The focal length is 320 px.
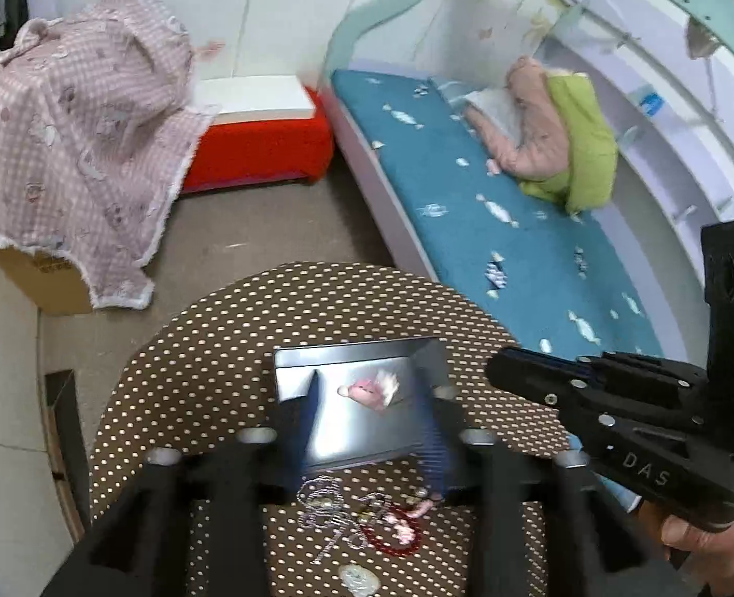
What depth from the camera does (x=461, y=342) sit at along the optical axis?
0.365 metres

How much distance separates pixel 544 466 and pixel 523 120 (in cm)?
135.8

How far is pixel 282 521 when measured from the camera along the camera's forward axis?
0.731ft

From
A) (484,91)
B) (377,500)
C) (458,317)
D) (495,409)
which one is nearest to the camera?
(377,500)

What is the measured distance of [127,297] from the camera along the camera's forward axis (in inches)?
27.73

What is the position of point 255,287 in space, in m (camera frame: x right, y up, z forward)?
(-0.115, 0.012, 0.314)

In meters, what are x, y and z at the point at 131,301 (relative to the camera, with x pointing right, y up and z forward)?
(-0.673, -0.010, 0.731)

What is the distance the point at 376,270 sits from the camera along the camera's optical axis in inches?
14.63

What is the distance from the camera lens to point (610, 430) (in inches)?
2.90

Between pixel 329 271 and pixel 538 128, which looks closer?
pixel 329 271

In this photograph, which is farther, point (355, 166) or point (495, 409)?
point (355, 166)

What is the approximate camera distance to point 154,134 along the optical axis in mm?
753

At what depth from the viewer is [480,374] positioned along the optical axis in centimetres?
35.4

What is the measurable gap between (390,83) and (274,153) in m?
0.608

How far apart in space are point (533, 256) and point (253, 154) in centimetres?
104.8

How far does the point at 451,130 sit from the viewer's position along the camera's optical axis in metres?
1.147

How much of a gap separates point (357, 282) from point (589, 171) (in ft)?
3.872

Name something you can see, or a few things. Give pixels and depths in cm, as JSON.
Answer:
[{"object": "open metal tin", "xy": [351, 408], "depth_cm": 22.7}, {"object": "pink-and-white trinket", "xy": [369, 390], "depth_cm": 23.8}, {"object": "brown polka-dot stool", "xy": [201, 357], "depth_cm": 26.5}]
